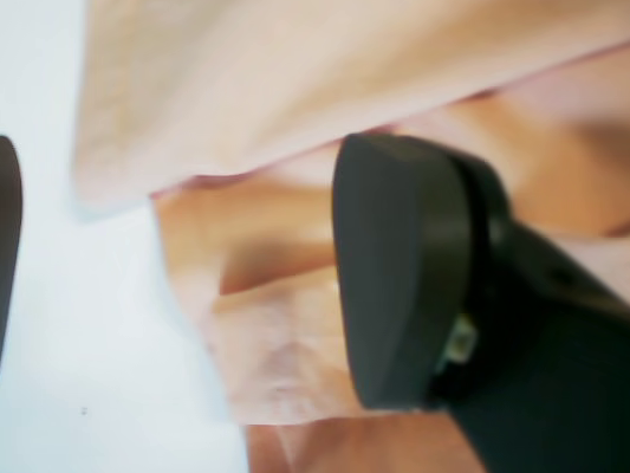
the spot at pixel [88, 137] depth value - 8.3 in
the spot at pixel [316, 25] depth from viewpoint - 6.9 in
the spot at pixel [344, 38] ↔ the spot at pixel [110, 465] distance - 6.2 in
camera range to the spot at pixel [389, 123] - 6.9 in
